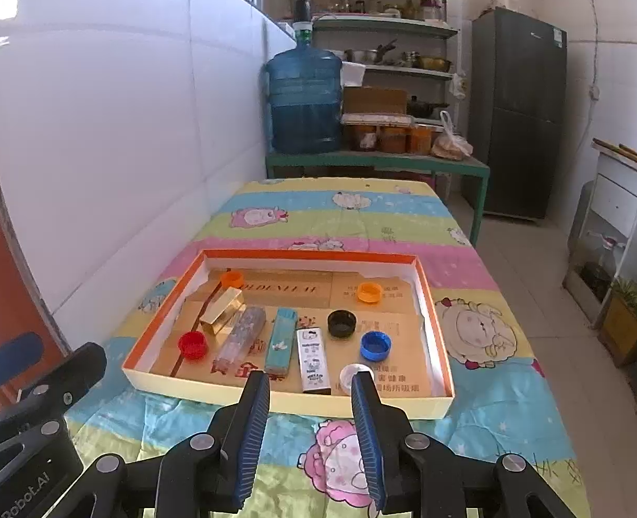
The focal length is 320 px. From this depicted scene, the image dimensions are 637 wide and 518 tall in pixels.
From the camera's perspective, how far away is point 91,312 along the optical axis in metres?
0.31

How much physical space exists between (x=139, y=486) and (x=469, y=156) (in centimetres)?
135.2

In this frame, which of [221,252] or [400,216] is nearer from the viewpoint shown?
[221,252]

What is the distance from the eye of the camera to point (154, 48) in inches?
15.11

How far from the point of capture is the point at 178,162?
0.52 metres

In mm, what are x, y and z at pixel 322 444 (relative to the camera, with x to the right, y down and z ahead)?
(3, 147, 226)

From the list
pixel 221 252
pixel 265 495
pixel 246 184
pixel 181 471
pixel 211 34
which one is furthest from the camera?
pixel 246 184

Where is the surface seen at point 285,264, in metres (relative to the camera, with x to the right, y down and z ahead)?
(-0.045, 0.008, 0.441)

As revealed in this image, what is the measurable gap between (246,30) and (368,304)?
89.0 cm

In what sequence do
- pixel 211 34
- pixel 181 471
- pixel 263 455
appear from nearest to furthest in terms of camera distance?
pixel 181 471 → pixel 263 455 → pixel 211 34

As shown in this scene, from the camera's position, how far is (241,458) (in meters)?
0.07

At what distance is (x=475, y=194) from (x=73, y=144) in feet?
7.61

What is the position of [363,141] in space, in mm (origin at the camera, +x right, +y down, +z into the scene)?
(162, -434, 1117)

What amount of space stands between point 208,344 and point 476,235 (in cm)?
117.0

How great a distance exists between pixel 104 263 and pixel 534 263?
1869 millimetres

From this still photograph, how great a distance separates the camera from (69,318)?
10.75 inches

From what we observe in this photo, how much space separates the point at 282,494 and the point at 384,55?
7.662 feet

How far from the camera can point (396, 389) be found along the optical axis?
270 mm

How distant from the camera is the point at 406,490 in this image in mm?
59

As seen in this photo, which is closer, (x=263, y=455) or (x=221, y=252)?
(x=263, y=455)

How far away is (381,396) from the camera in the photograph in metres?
0.27

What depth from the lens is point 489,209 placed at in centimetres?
197.8

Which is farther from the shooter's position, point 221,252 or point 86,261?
point 221,252
